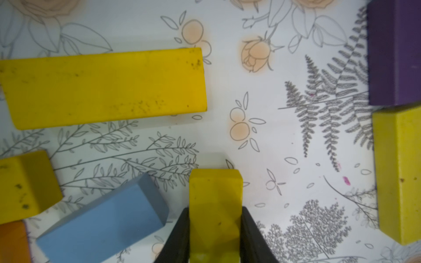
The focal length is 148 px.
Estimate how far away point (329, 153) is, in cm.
10.3
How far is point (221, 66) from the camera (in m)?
0.088
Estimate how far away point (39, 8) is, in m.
0.075
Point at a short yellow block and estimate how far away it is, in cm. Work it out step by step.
Location: (215, 189)
Opposite edges: (189, 216), (240, 216)
Size in the image = 240 − 189 = 51 px
Actual size ≈ 2.8 cm
Distance from the camera = focal length × actual size / size in the image = 148 × 2.8 / 51 = 8.1 cm
